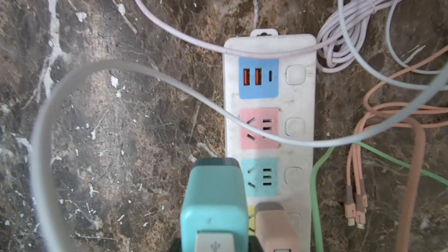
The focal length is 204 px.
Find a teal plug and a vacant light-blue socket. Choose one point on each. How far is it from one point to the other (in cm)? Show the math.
Teal plug: at (214, 213), depth ≈ 7.4 cm
Vacant light-blue socket: at (260, 177), depth ≈ 18.6 cm
Difference across the image ≈ 4.2 cm
Depth difference = 18.6 − 7.4 = 11.2 cm
Straight-line distance = √(difference across the image² + depth difference²) = √(4.2² + 11.2²) = 12.0 cm
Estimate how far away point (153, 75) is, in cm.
19.9
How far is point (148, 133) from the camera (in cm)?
21.0
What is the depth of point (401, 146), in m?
0.212
